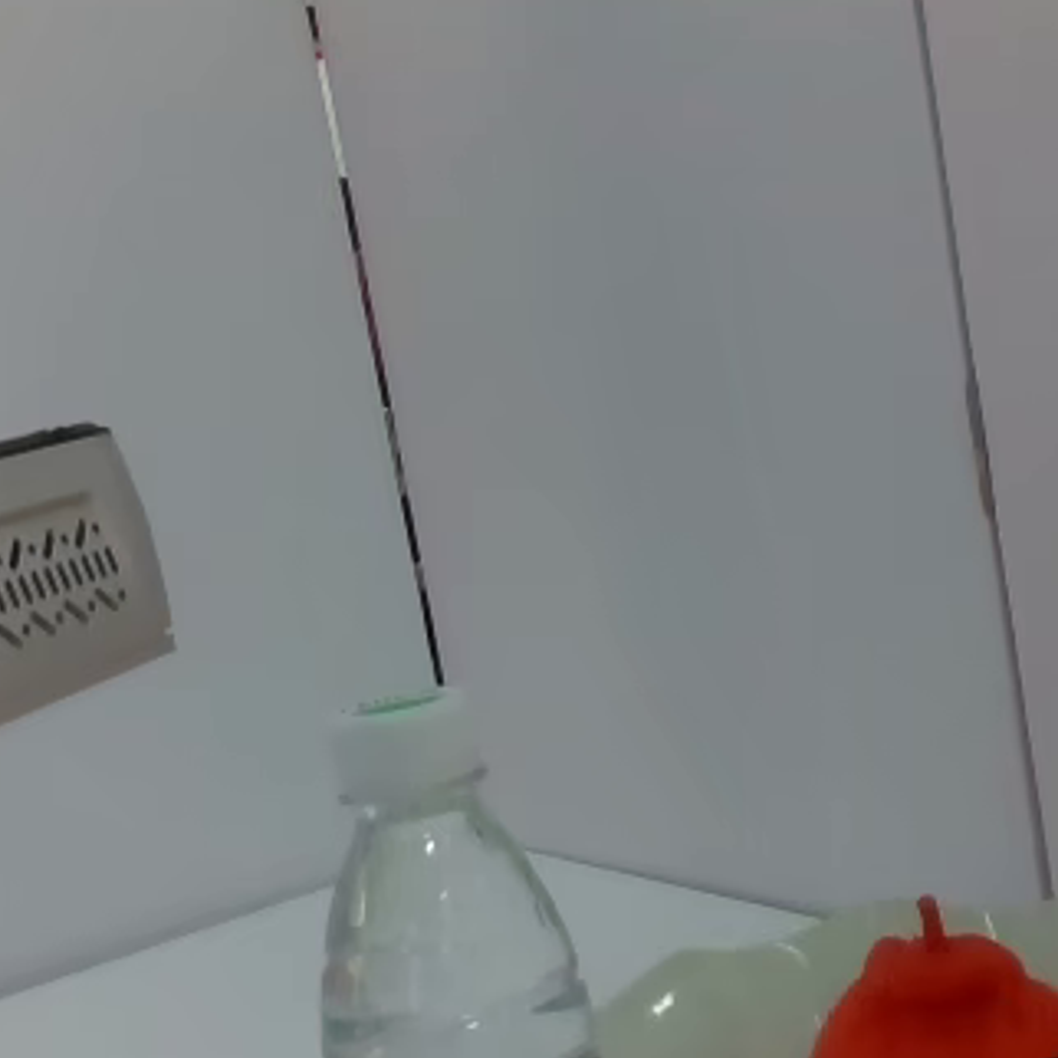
What width must the gripper clear to close on the bottle cap at [399, 750] in mm? Roughly is fine. Just the number. 21
what length is the bottle cap at [399, 750]
(Unit: mm) Roughly is fine. Just the number. 31
Work out how far the bottle cap at [399, 750] is from the camera's viewpoint. (Unit: mm) Roughly is fine. Just the number. 421
